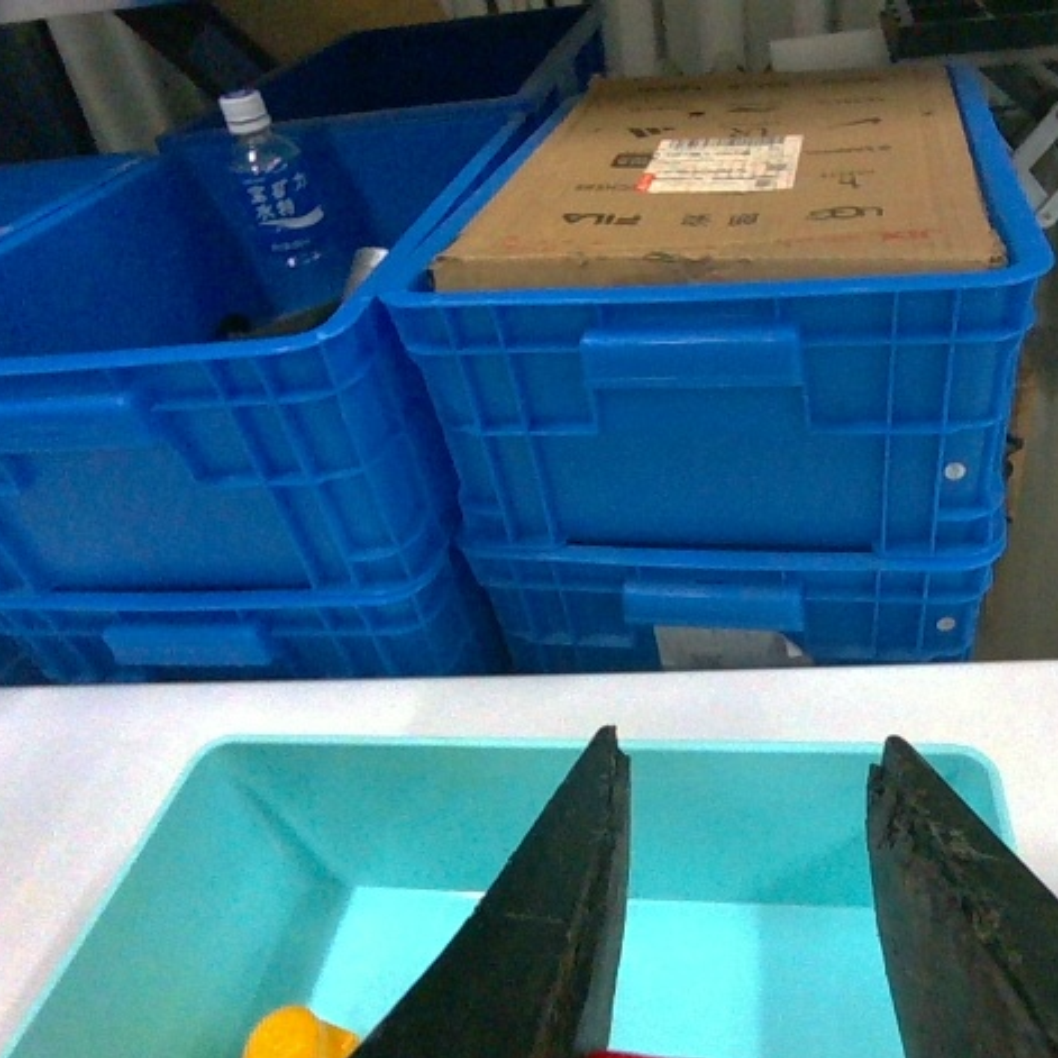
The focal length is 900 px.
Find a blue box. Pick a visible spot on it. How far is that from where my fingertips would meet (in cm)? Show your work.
Where the fingertips would meet: pixel (745, 762), depth ~ 10.1 cm
Blue box: pixel (789, 414), depth ~ 44.1 cm
Forward = object depth - fingertip depth = 44.1 - 10.1 = 34.0 cm
Right of the fingertips ~ 5.2 cm
Down from the fingertips ~ -9.4 cm
Total distance = sqrt(forward**2 + right**2 + down**2) = sqrt(34.0**2 + 5.2**2 + (-9.4)**2) = 35.7 cm
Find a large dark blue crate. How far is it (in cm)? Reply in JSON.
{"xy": [120, 450], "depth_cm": 46.1}
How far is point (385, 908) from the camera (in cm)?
40.9
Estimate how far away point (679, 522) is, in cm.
49.7
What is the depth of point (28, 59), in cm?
100.4
